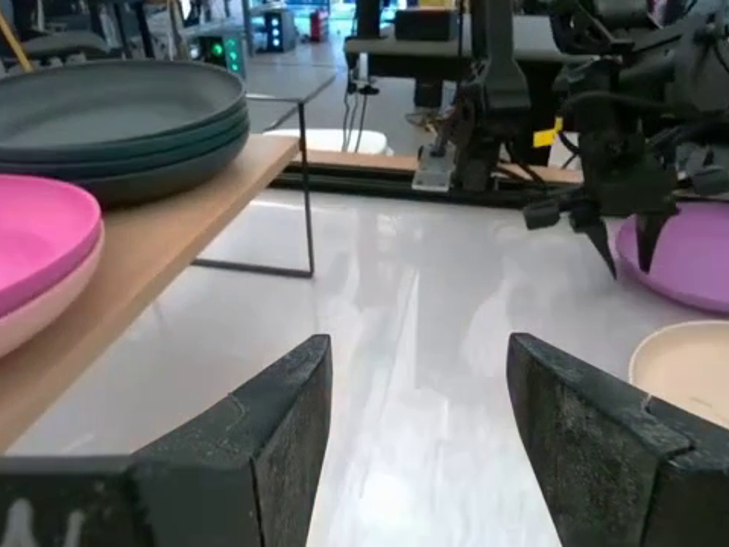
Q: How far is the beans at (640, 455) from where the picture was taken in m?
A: no beans in this image
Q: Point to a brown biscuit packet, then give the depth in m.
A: not in this picture
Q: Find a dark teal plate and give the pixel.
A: (131, 146)
